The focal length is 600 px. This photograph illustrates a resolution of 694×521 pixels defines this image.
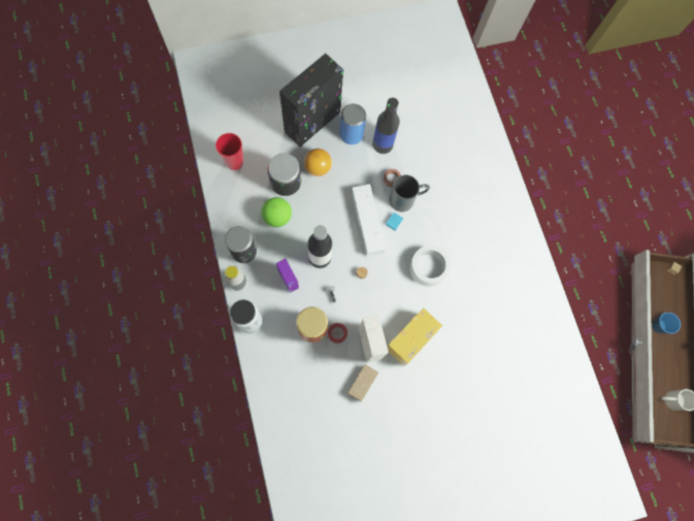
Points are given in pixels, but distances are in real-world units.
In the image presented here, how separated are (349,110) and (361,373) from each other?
67.3 centimetres

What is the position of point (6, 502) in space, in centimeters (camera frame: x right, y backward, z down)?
(-125.6, -223.9, 89.4)

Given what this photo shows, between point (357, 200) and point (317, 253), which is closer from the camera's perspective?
point (317, 253)

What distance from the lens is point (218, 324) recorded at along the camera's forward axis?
8.004 ft

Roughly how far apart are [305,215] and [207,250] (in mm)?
1039

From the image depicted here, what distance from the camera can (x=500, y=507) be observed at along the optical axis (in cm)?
143.3

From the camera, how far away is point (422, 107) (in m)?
1.694

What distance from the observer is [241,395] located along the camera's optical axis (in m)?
2.373

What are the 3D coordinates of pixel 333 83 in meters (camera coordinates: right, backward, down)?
(-0.034, -1.482, -0.445)

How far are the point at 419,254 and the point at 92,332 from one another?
4.994 feet

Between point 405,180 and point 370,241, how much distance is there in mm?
189

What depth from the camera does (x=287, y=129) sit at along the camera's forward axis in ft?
5.295

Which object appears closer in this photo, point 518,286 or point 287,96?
point 287,96

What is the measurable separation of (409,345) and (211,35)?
102.7cm

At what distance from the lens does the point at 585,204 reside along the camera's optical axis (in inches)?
104.24

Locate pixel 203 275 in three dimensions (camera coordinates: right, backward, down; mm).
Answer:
(-596, -2487, 64)

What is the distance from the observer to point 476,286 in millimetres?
1568

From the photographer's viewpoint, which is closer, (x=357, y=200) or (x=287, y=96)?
(x=287, y=96)

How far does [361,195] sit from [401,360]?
44.1cm

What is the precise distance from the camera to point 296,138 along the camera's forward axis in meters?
1.611

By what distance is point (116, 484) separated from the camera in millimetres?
2272
